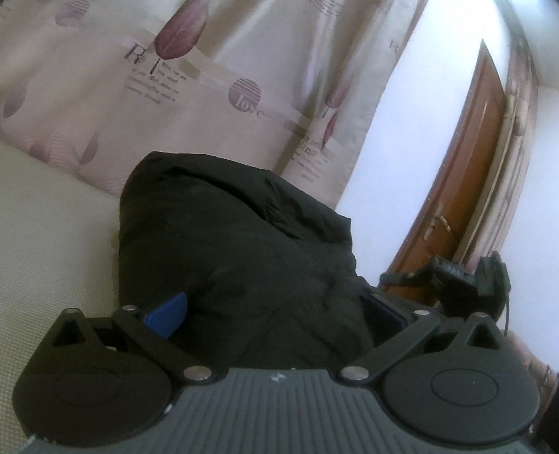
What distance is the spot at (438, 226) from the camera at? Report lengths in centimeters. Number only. 113.0
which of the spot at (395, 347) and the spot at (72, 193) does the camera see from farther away spot at (72, 193)
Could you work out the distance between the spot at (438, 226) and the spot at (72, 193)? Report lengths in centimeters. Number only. 134.6
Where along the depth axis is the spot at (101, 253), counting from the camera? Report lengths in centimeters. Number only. 28.8
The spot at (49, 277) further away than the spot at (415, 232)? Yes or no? No.
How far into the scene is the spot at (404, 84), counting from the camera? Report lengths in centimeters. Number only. 78.6
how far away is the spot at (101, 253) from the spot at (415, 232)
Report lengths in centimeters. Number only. 113.9
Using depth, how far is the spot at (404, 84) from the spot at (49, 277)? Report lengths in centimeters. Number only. 104.8
